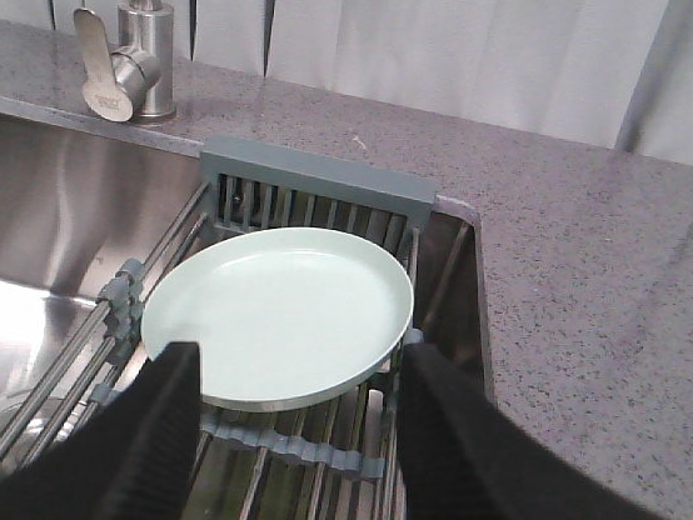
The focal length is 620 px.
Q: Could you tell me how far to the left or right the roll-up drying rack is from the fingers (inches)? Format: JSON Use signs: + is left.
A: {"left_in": -0.1}
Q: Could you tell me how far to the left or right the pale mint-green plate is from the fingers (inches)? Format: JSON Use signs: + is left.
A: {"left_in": 0.5}
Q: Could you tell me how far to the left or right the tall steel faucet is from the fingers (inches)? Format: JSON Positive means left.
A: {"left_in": 5.2}
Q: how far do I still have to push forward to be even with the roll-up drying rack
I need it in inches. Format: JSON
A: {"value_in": 7.8}
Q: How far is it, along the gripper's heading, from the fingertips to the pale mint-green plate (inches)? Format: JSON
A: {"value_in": 11.4}
